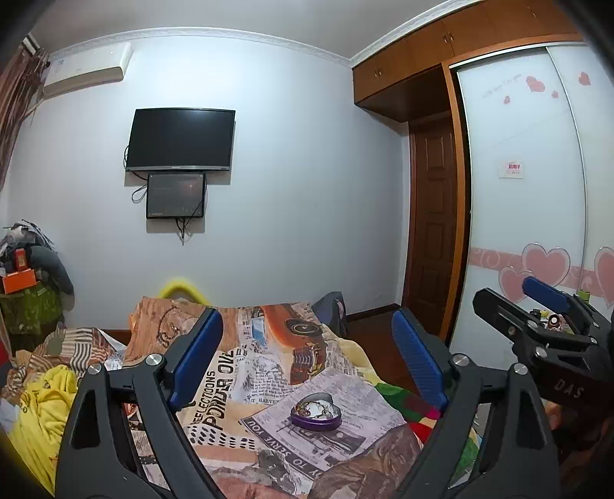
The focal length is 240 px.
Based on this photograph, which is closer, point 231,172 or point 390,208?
point 231,172

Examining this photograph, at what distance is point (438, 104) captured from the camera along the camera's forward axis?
1.54 meters

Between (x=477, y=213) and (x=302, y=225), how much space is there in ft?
4.04

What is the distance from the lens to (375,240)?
2160 millimetres

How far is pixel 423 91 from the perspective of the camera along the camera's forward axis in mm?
1400

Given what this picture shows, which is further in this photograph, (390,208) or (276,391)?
(390,208)

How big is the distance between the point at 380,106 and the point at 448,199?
1.05 meters

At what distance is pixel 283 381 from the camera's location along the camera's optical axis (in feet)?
1.72

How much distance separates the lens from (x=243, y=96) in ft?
4.77

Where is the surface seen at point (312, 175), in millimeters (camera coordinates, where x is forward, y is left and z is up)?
(1785, -42, 562)

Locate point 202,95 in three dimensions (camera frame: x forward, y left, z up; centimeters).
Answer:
(132.0, 75.5, 109.5)

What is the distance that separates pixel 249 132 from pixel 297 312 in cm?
128.0

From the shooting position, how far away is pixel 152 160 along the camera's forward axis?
119.1 cm

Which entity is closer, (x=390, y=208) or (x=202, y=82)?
(x=202, y=82)

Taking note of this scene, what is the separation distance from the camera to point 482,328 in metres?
0.98

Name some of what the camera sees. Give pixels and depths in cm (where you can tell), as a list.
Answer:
- printed bedspread [238,388]: 45.9 cm
- yellow garment [36,406]
- TV [180,139]: 125.5 cm
- purple heart-shaped tin [315,410]: 40.4 cm

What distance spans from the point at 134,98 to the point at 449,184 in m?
2.63

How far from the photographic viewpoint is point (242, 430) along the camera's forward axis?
1.136 feet
